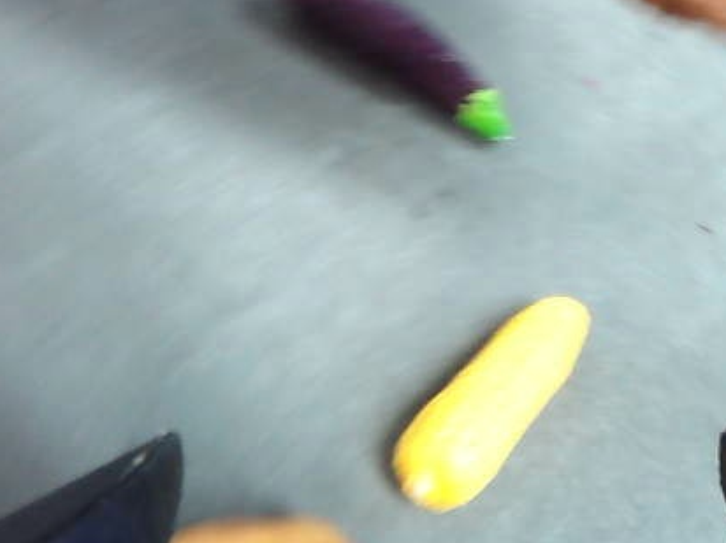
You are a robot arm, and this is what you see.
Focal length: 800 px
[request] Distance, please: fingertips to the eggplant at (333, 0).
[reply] ~41.8 cm.
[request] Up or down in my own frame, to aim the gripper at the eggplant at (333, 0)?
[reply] Up.
